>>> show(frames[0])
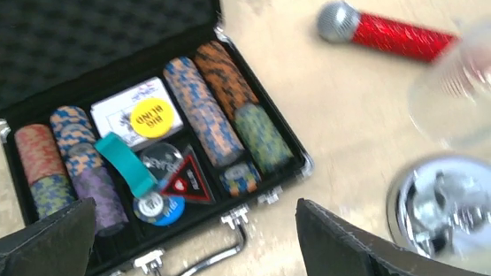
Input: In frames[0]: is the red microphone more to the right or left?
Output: Right.
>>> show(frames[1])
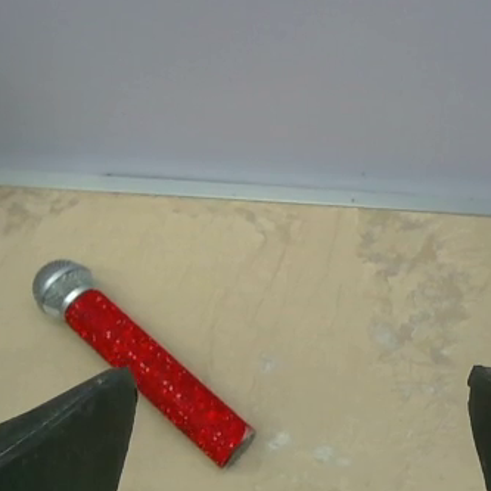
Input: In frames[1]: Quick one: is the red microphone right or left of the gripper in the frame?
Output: Left.
